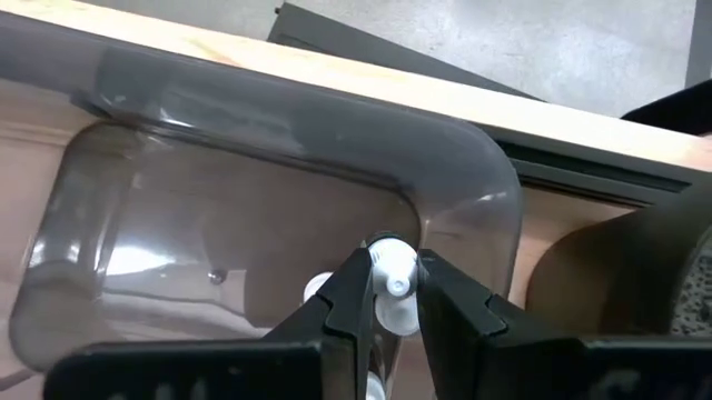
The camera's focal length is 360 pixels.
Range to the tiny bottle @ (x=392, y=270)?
Roughly 10.0 centimetres from the viewpoint.

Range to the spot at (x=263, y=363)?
Roughly 3.5 centimetres from the viewpoint.

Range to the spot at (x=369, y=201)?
Roughly 17.1 centimetres from the viewpoint.

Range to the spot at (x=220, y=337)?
Roughly 16.4 centimetres from the viewpoint.

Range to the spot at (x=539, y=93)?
Roughly 107.6 centimetres from the viewpoint.

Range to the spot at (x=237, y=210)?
Roughly 16.9 centimetres from the viewpoint.

